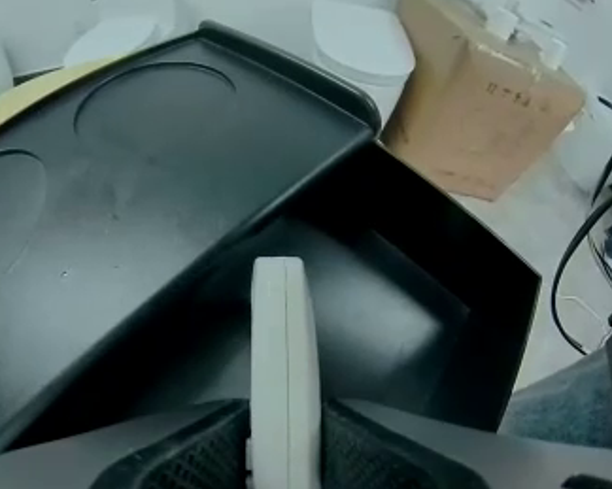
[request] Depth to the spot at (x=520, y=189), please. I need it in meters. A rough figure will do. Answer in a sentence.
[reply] The spot at (x=520, y=189) has a depth from the camera of 1.63 meters.
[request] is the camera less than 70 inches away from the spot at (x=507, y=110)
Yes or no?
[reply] yes
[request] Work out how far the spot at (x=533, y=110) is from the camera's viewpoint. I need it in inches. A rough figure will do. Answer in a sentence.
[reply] The camera sees the spot at (x=533, y=110) at a depth of 39 inches.
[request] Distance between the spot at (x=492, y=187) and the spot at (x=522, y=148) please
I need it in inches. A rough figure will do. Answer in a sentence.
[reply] distance from the spot at (x=492, y=187) to the spot at (x=522, y=148) is roughly 12 inches
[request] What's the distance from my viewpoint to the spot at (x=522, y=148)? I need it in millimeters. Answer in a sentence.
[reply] Relative to the camera, the spot at (x=522, y=148) sits at a depth of 1162 millimeters.
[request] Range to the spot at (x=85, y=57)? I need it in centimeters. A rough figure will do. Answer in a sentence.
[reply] The spot at (x=85, y=57) is at a depth of 90 centimeters.
